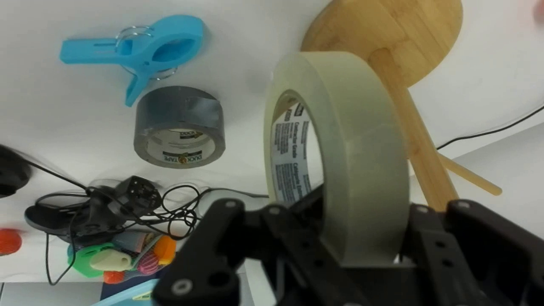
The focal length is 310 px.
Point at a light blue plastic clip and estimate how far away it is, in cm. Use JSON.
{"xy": [159, 48], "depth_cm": 28.8}
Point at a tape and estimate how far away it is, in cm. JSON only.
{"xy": [193, 116], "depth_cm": 33.5}
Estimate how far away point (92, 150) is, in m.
0.434
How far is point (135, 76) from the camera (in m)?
0.312
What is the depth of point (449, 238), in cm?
9.9
